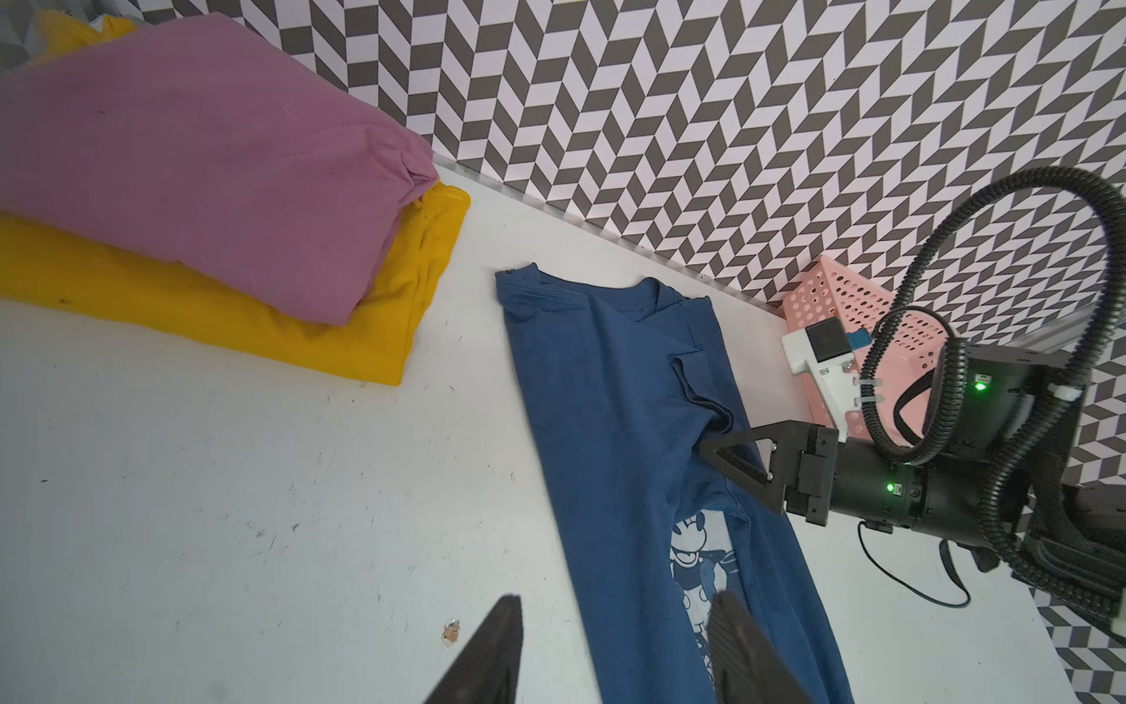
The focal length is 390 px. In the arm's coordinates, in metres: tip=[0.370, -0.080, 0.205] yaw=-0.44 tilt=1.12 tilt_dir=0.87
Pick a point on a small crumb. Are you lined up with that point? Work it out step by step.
Small crumb: pixel (450, 631)
Going straight down, the gripper lands at: (442, 627)
Error right in the picture ≈ 0.005 m
Error up in the picture ≈ -0.002 m
Picture right, in the arm's axes = (cos(yaw), sin(yaw)) = (cos(-0.44), sin(-0.44)) = (0.905, -0.426)
Picture up, in the arm's axes = (-sin(yaw), cos(yaw)) = (0.426, 0.905)
Move = error right × picture right + error up × picture up = 0.005 × (0.905, -0.426) + (-0.002) × (0.426, 0.905) = (0.004, -0.004) m
New position = tip + move = (0.370, -0.080) + (0.004, -0.004) = (0.374, -0.084) m
Distance to move = √(0.004² + (-0.004)²) = 0.006 m
Lined up (within 0.02 m)? 0.006 < 0.02, so yes
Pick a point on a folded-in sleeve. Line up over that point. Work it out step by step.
Folded-in sleeve: pixel (701, 391)
Going straight down, the gripper lands at: (442, 627)
Error right in the picture ≈ 0.226 m
Error up in the picture ≈ 0.206 m
Picture right, in the arm's axes = (cos(yaw), sin(yaw)) = (cos(-0.44), sin(-0.44)) = (0.905, -0.426)
Picture up, in the arm's axes = (-sin(yaw), cos(yaw)) = (0.426, 0.905)
Move = error right × picture right + error up × picture up = 0.226 × (0.905, -0.426) + 0.206 × (0.426, 0.905) = (0.292, 0.090) m
New position = tip + move = (0.370, -0.080) + (0.292, 0.090) = (0.662, 0.010) m
Distance to move = √(0.292² + 0.090²) = 0.306 m
Lined up before the move (within 0.02 m)? 0.306 ≥ 0.02, so no
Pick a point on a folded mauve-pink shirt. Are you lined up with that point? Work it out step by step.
Folded mauve-pink shirt: pixel (201, 159)
Going straight down, the gripper lands at: (442, 627)
Error right in the picture ≈ -0.191 m
Error up in the picture ≈ 0.213 m
Picture right, in the arm's axes = (cos(yaw), sin(yaw)) = (cos(-0.44), sin(-0.44)) = (0.905, -0.426)
Picture up, in the arm's axes = (-sin(yaw), cos(yaw)) = (0.426, 0.905)
Move = error right × picture right + error up × picture up = -0.191 × (0.905, -0.426) + 0.213 × (0.426, 0.905) = (-0.082, 0.274) m
New position = tip + move = (0.370, -0.080) + (-0.082, 0.274) = (0.288, 0.194) m
Distance to move = √((-0.082)² + 0.274²) = 0.286 m
Lined up (within 0.02 m)? 0.286 ≥ 0.02, so no
